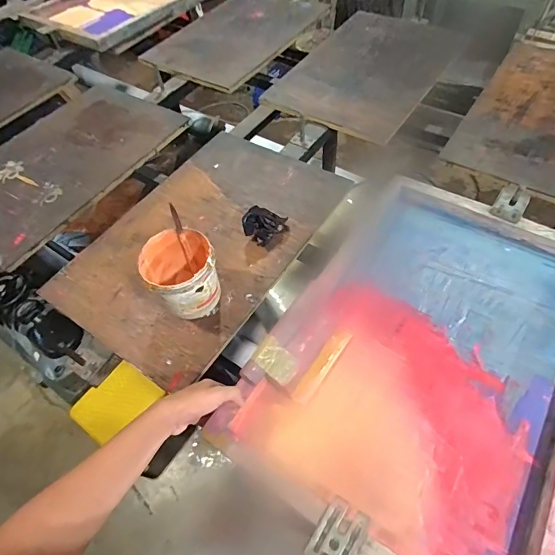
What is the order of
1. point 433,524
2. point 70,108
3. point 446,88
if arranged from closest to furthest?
point 433,524 < point 70,108 < point 446,88

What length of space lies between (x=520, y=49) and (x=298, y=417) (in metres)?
1.244

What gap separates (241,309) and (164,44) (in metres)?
1.178

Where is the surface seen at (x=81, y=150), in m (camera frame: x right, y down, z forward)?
(-0.536, -0.349, 1.074)

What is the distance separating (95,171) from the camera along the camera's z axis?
3.258 feet

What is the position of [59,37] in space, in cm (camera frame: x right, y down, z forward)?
(-78.7, -86.7, 141.6)

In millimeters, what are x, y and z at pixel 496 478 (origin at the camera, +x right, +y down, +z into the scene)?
(300, 276, 537)

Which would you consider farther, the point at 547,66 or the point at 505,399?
the point at 547,66

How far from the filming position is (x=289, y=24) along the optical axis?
4.574 feet

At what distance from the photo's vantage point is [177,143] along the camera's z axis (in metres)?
2.490

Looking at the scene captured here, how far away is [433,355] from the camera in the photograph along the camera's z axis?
65.0 cm

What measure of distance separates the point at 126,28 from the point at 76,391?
132.9 cm

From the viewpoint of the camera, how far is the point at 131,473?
466mm

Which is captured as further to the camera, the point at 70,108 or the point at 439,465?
the point at 70,108

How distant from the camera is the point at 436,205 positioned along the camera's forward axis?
2.679 feet

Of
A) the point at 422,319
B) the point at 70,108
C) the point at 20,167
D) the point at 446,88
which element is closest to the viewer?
the point at 422,319

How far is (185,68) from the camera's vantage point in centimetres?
151.7

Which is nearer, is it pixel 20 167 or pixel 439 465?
pixel 439 465

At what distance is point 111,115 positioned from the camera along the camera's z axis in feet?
3.838

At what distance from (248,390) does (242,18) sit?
1.439 meters

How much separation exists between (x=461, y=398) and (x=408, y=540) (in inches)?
8.56

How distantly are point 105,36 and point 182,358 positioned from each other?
1.191 metres

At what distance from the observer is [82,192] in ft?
3.174
